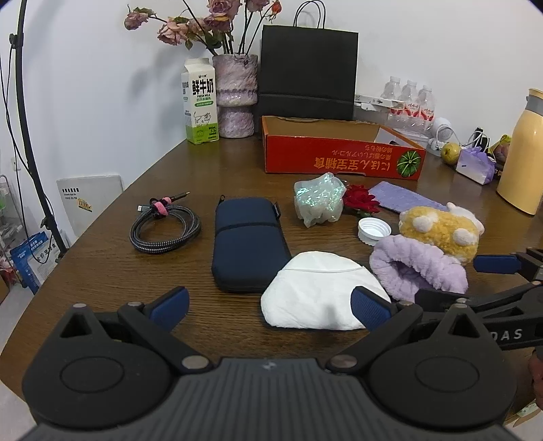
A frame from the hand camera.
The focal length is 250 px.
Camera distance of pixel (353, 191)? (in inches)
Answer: 12.8
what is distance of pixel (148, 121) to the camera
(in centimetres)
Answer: 76.8
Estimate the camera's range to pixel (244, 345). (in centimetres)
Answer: 17.5
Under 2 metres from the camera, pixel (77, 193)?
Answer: yes
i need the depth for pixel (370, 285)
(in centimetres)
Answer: 20.4
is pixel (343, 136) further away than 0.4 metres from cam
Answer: yes
